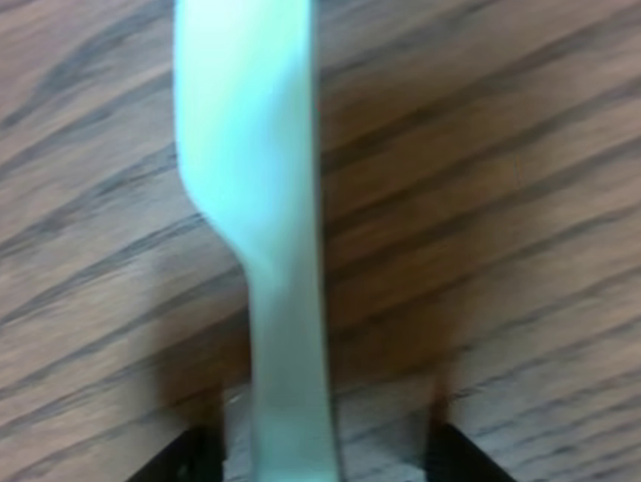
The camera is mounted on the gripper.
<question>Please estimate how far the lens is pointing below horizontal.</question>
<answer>76°</answer>
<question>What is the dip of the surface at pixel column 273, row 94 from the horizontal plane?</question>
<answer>3°</answer>
